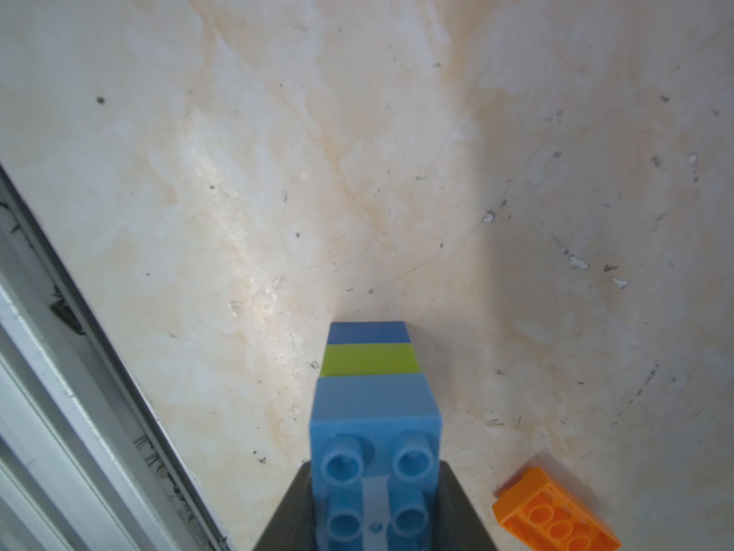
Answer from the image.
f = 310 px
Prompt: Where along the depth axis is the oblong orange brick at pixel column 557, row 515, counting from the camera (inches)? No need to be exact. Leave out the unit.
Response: 6

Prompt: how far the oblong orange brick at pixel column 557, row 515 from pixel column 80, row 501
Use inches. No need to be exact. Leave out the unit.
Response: 9

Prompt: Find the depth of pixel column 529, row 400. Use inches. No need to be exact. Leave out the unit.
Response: 5

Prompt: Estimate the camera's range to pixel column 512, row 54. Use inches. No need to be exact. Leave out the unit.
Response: 4

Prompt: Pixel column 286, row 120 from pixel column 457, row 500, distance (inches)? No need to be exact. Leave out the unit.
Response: 5

